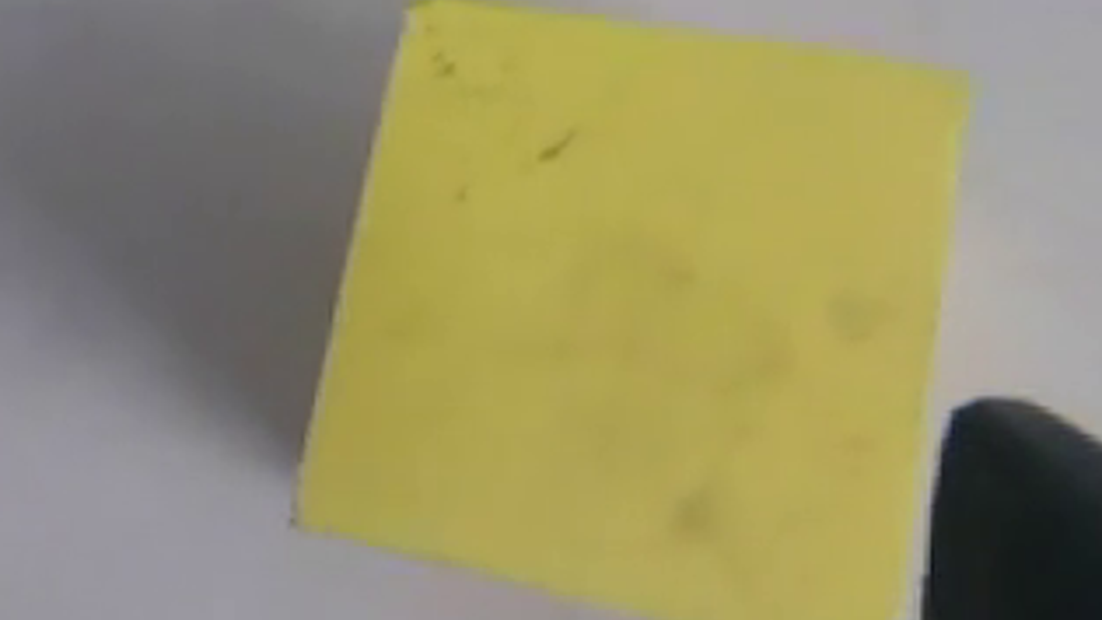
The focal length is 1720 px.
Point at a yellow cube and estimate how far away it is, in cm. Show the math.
Pixel: (631, 355)
Edge pixels: (351, 258), (924, 372)
Size in pixels = √((924 - 351)² + (372 - 258)²) = 584 px
True size ≈ 5.9 cm
Distance from the camera = focal length × true size / size in pixels = 1720 × 5.9 / 584 = 17.4 cm
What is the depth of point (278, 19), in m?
0.269
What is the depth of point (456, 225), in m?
0.186
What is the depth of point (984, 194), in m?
0.234
